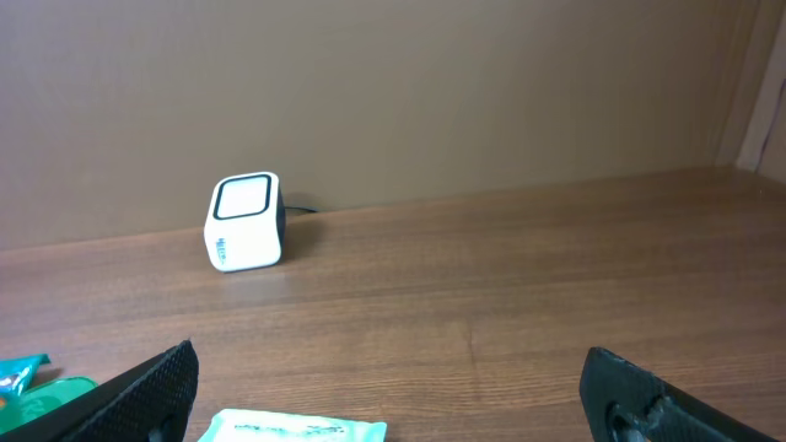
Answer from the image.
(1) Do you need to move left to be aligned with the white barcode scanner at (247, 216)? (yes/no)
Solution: Yes.
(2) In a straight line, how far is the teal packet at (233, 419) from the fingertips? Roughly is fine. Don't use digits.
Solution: Twenty-three centimetres.
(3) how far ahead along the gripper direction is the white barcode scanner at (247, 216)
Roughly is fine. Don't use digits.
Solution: Thirty-eight centimetres.
